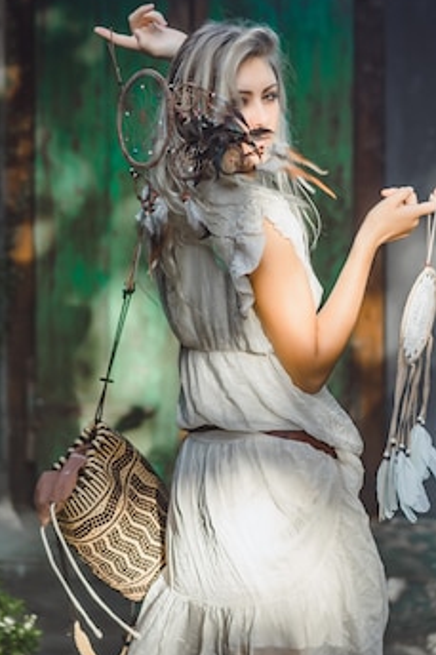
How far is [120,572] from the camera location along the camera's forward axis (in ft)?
10.3

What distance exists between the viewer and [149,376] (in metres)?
6.10

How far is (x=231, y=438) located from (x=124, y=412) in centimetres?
314

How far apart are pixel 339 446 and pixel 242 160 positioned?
23.2 inches

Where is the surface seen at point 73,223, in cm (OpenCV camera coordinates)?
(-56, -40, 607)

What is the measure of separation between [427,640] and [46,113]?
8.19 feet

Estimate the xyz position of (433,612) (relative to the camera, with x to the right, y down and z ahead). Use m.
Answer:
(0.67, 0.89, 5.01)

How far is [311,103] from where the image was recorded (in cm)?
593

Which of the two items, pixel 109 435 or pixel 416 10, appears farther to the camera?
pixel 416 10

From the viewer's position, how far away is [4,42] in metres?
6.04

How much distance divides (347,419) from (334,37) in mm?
3113

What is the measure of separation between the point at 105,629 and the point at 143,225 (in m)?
2.38

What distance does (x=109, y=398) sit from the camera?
6.16m

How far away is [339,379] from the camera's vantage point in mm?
6000

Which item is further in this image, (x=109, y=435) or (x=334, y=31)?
(x=334, y=31)

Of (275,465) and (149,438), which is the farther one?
(149,438)

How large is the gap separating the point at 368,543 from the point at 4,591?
2392mm

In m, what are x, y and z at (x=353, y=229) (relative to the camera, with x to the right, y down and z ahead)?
(0.51, -0.37, 5.98)

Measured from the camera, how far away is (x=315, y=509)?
2.99 m

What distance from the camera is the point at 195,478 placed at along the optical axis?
9.94 ft

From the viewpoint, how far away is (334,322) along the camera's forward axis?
2.79 meters
